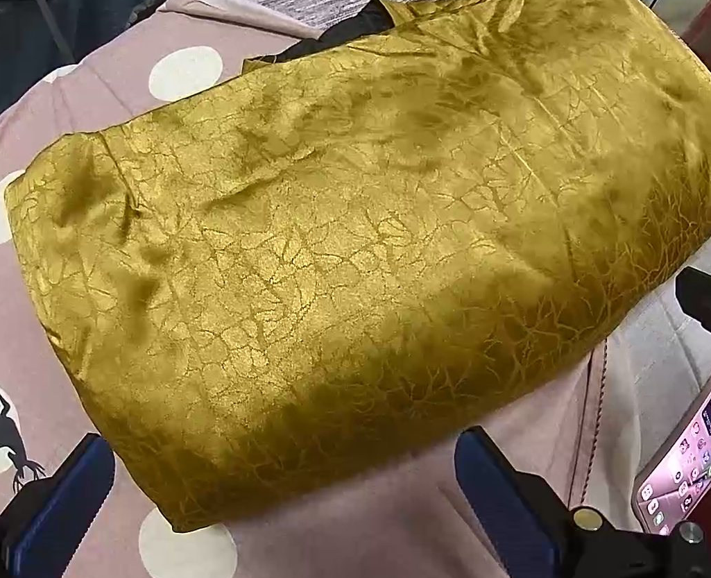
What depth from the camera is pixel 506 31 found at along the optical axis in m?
0.24

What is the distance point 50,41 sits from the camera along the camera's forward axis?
0.49m

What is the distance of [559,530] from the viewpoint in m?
0.07

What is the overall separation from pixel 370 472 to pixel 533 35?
0.31 meters

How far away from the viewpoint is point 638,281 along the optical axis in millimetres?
213

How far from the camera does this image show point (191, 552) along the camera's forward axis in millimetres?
220

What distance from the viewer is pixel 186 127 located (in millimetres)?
193

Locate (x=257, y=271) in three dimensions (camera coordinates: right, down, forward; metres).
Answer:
(-0.042, -0.008, 0.177)

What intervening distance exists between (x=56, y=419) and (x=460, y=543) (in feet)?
0.94

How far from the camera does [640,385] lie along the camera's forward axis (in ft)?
0.82

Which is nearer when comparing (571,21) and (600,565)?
(600,565)

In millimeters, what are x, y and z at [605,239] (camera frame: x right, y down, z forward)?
(139, -28, 203)

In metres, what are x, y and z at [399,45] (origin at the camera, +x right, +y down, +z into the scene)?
(0.034, -0.155, 0.238)

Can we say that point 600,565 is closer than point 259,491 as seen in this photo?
Yes

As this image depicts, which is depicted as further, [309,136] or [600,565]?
[309,136]

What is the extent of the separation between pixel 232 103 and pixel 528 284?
0.584ft

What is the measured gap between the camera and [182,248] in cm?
17.6

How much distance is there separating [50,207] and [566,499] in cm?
34.2

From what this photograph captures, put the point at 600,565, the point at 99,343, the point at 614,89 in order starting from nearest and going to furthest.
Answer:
the point at 600,565 → the point at 99,343 → the point at 614,89

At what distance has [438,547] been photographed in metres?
0.23

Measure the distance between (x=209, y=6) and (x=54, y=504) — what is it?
43.8cm

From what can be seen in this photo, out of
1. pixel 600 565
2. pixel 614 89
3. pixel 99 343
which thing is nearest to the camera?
pixel 600 565

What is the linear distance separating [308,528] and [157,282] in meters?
0.17
